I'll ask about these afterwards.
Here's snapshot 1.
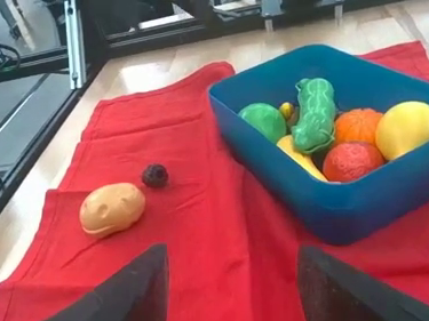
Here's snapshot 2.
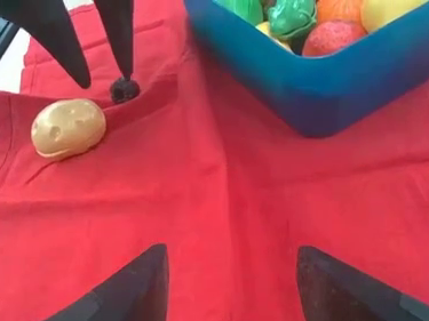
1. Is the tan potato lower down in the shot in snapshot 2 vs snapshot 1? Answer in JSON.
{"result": "no"}
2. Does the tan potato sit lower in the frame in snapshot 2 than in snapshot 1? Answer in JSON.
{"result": "no"}
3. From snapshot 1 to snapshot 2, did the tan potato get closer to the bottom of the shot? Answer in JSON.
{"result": "no"}
